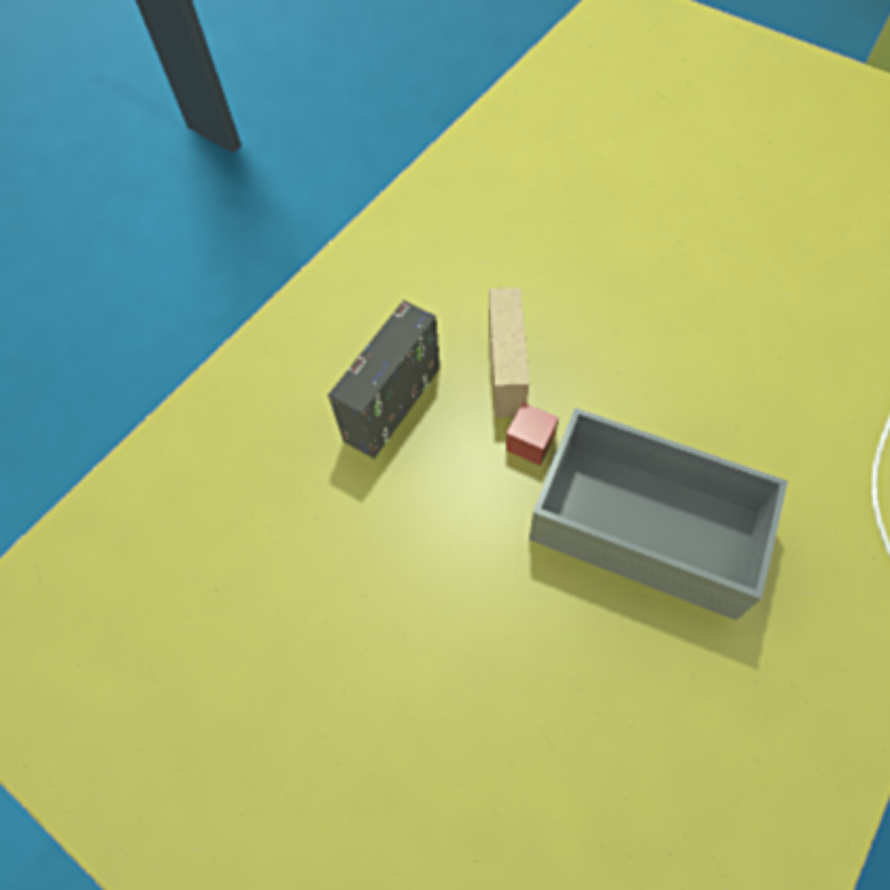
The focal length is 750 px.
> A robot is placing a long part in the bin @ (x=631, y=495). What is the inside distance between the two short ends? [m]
0.229m.
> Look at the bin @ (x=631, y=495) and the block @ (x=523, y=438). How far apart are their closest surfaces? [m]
0.016m.
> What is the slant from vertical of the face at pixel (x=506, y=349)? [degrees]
90°.
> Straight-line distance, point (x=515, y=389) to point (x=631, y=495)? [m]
0.187m.
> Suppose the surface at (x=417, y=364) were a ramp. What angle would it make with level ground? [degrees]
90°.
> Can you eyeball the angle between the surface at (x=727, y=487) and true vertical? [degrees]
1°.
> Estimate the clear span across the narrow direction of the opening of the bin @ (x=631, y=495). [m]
0.126m.
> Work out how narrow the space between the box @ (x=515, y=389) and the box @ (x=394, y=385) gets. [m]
0.066m.
